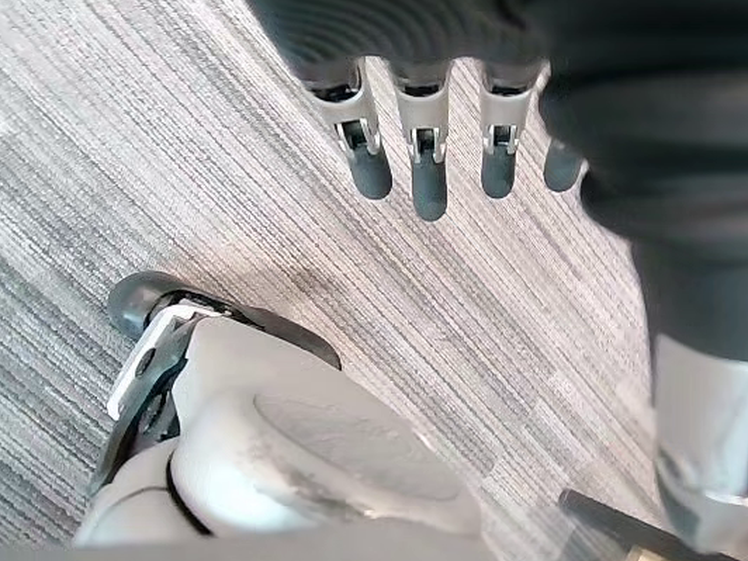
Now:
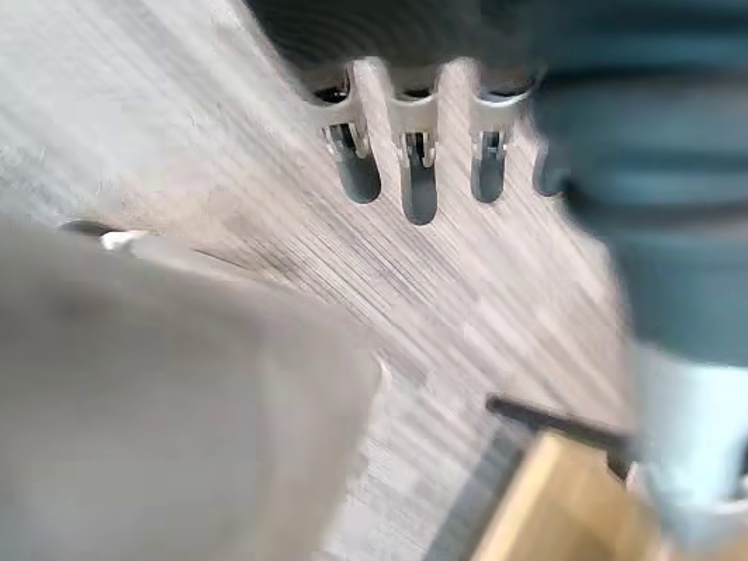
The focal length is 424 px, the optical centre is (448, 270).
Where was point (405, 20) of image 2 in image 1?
on the gripper
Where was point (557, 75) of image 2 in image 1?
on the gripper
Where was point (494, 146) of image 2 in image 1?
on the gripper
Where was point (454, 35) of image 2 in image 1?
on the gripper
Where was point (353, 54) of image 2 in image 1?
on the gripper
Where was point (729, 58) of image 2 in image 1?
on the gripper
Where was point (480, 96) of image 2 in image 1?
on the gripper
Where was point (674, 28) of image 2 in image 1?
on the gripper
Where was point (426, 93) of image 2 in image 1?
on the gripper
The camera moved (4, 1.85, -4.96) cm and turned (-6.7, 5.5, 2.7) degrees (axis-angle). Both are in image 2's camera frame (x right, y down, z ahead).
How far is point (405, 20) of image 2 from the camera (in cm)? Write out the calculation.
In image 1: it moves with the camera, so can't triangulate
Estimated depth ~ 6.6 cm
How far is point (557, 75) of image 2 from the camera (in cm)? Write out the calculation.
In image 1: it moves with the camera, so can't triangulate
Estimated depth ~ 5.5 cm
